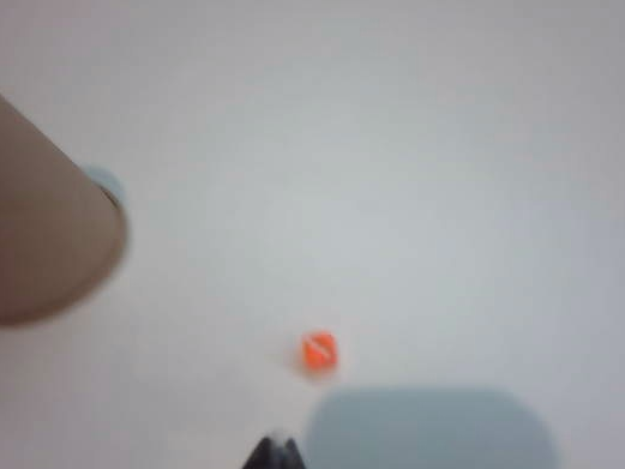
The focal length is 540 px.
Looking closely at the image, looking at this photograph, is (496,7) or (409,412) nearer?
(409,412)

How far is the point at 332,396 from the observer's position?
208 millimetres

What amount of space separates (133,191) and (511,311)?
0.584 ft

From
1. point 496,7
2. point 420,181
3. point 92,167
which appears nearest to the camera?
point 420,181

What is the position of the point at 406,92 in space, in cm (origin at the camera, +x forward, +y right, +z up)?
(27.7, 4.8, 7.2)

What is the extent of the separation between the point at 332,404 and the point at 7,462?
122 millimetres

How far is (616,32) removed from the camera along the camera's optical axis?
0.28m

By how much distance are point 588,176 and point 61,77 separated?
27.5cm

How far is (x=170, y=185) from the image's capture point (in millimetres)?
262

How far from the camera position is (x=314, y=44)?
30.0 cm

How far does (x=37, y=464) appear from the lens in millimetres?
205

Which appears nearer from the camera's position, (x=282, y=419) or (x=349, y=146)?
(x=282, y=419)

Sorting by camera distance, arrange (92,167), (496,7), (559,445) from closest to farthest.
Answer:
(559,445)
(92,167)
(496,7)

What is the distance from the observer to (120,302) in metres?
0.23

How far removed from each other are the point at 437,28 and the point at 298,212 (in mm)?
137

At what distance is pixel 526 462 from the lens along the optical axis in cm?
19.1

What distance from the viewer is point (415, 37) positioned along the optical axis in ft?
0.97

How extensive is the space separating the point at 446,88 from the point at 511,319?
12.5cm

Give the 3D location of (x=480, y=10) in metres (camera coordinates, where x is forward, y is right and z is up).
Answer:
(0.301, 0.094, 0.125)

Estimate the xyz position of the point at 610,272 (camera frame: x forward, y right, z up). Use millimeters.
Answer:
(221, 122, -16)

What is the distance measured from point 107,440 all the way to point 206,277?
0.07 m

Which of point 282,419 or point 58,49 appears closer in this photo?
point 282,419

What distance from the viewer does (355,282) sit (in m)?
0.23
